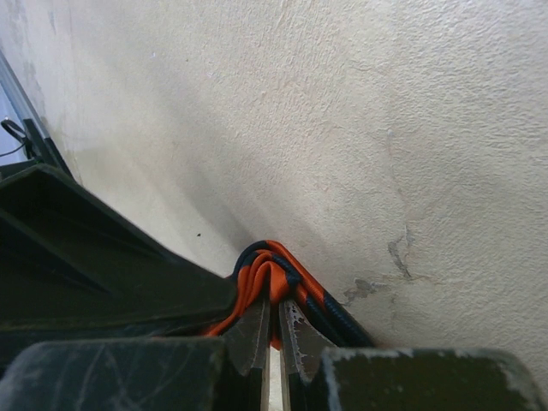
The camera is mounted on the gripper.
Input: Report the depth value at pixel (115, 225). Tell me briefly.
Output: Roughly 12.6 centimetres from the viewpoint.
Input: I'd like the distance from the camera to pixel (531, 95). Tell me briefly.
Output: I'd estimate 6.9 centimetres.
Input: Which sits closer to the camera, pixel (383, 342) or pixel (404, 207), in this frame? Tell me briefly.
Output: Pixel (404, 207) is closest.
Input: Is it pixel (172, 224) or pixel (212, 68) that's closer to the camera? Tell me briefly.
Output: It looks like pixel (212, 68) is nearer.
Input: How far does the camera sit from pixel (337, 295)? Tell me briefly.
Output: Looks like 13.1 centimetres.
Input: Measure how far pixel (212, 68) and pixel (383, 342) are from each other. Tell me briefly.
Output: Roughly 12.0 centimetres in a straight line.
